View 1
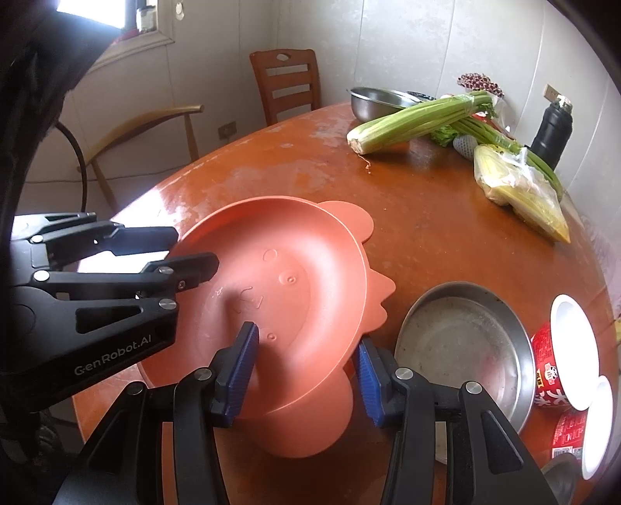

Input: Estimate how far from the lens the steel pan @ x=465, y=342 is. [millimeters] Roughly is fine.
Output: 149 mm
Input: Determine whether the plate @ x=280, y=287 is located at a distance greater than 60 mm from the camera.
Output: Yes
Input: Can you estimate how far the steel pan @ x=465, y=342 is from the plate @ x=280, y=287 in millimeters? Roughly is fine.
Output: 147 mm
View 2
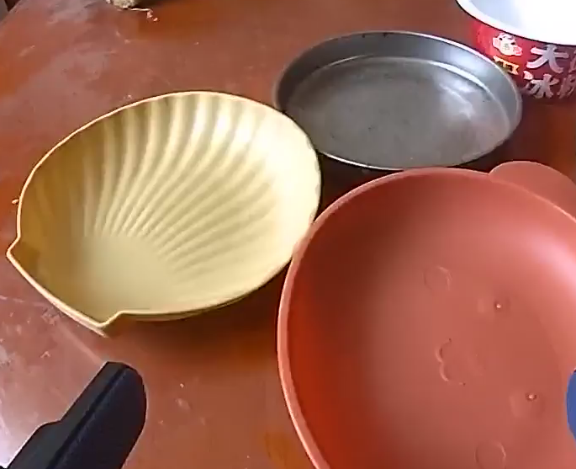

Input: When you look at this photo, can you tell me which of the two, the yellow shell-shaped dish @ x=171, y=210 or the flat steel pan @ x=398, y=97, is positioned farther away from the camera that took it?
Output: The flat steel pan
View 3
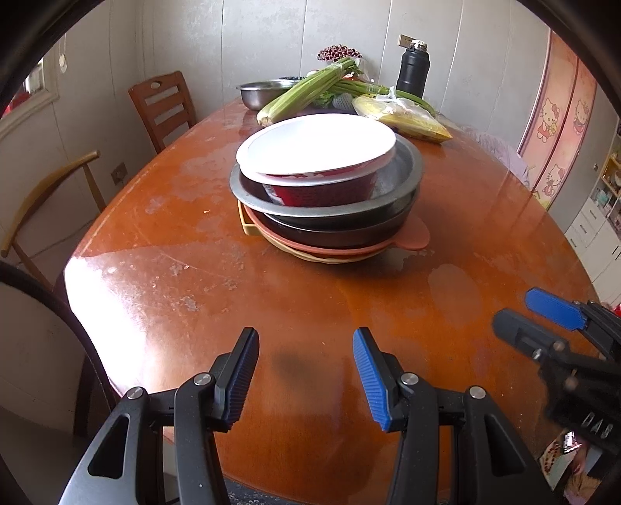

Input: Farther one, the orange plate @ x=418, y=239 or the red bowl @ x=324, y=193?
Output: The orange plate
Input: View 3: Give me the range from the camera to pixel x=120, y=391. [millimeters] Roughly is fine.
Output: 102 mm
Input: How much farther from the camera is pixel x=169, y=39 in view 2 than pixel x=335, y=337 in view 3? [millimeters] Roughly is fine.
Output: 243 mm
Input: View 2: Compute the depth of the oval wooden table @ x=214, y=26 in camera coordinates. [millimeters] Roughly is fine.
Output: 392 mm
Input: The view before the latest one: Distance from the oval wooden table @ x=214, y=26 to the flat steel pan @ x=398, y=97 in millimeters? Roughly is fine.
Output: 180 mm
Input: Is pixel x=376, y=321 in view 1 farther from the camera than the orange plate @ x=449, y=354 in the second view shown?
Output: No
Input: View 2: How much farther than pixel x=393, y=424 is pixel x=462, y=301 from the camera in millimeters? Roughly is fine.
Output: 30 mm
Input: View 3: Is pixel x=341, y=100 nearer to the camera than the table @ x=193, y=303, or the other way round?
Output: The table @ x=193, y=303
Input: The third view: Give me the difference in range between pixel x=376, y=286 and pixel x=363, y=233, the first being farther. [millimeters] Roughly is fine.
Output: 26 mm
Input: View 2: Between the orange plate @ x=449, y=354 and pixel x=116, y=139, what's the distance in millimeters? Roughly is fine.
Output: 202 mm
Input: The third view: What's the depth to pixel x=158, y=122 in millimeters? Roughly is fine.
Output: 788 mm
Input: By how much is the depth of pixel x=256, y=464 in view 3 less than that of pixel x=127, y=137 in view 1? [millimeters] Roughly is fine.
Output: 481 mm
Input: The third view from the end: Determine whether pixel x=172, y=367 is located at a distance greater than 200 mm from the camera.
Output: No
